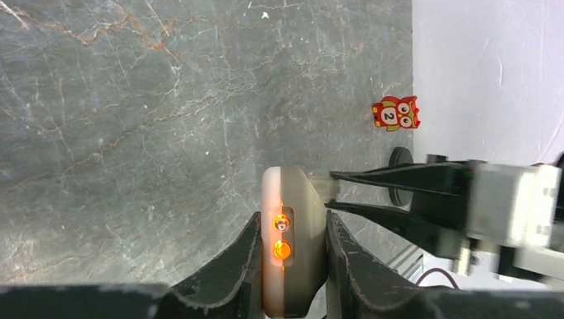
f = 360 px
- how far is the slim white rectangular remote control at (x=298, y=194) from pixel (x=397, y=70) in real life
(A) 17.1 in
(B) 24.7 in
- (B) 24.7 in
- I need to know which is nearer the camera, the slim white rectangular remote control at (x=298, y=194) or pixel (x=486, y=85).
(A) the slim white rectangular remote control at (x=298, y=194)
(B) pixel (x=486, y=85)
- (A) the slim white rectangular remote control at (x=298, y=194)
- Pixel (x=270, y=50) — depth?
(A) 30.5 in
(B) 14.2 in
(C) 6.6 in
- (B) 14.2 in
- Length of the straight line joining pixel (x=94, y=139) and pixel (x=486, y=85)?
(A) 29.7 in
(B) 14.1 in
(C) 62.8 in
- (A) 29.7 in
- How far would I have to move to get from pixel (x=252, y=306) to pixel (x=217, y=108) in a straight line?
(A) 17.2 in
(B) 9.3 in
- (B) 9.3 in
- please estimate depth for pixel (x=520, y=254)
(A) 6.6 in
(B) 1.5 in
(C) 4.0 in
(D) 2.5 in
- (A) 6.6 in
